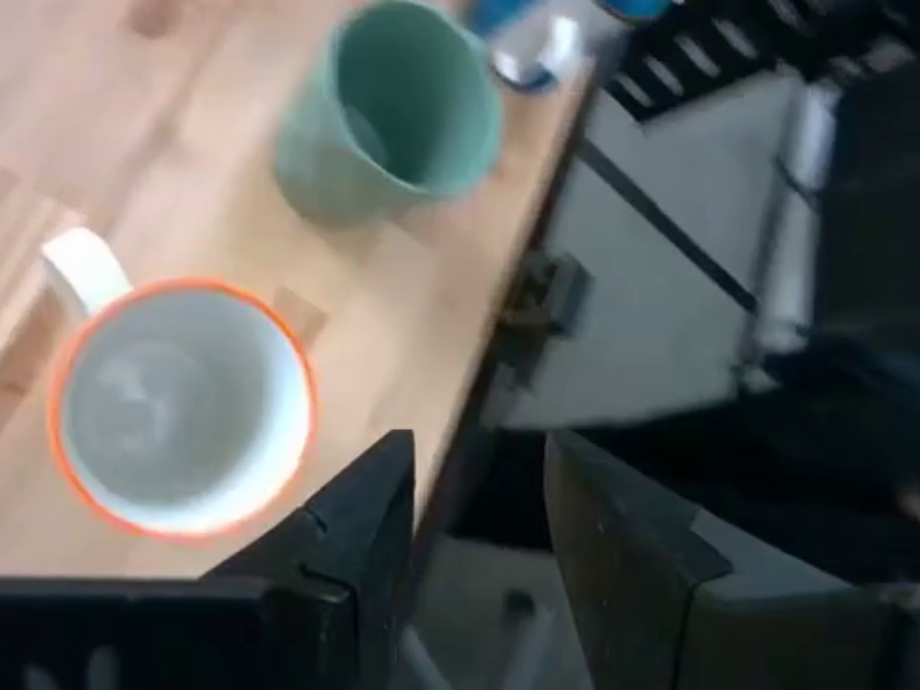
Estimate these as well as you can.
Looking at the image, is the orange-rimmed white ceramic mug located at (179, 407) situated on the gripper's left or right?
left
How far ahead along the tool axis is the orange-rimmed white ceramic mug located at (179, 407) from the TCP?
~6.8 in
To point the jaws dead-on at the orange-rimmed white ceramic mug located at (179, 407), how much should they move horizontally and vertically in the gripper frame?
left 5.2 in; down 2.8 in
